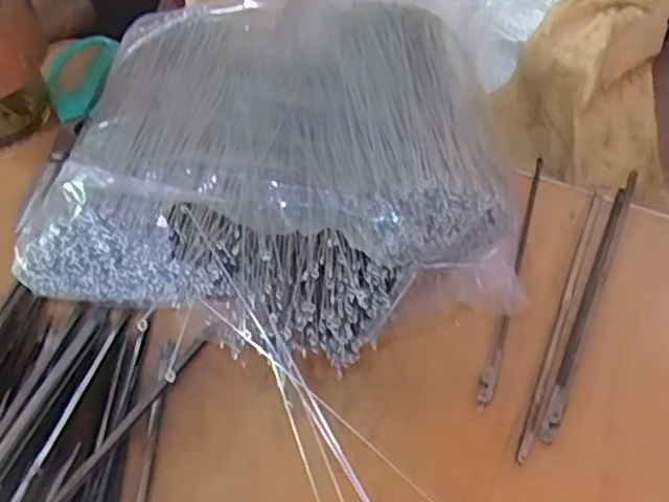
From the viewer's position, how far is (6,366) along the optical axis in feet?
0.974

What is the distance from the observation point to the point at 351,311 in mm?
283

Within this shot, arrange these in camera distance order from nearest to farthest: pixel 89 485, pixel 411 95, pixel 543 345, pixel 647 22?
1. pixel 89 485
2. pixel 543 345
3. pixel 411 95
4. pixel 647 22

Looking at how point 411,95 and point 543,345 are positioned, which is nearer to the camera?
point 543,345

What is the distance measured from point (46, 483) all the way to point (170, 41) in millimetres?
235

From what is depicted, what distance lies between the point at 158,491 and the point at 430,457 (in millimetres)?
112

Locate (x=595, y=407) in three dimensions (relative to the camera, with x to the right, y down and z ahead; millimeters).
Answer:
(114, 68, 289)

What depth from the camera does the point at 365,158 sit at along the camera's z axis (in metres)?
0.312

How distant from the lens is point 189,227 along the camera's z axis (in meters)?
0.294

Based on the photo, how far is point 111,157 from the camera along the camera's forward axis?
1.017ft

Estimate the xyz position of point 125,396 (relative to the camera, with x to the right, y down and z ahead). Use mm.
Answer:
(-92, 64, 292)

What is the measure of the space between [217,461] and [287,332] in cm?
6.2

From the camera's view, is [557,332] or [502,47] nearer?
[557,332]

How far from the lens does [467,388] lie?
11.60 inches

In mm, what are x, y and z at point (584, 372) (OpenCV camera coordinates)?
(113, 55, 299)

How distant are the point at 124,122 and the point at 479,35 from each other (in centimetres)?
29.1

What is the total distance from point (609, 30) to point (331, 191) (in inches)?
8.36

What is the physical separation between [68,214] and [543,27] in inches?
11.96

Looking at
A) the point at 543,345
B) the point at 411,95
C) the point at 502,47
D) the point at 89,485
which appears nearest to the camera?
the point at 89,485

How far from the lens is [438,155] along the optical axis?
0.994 feet

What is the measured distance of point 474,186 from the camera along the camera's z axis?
0.292 meters

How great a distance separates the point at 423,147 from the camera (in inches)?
12.08

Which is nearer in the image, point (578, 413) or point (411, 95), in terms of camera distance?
point (578, 413)
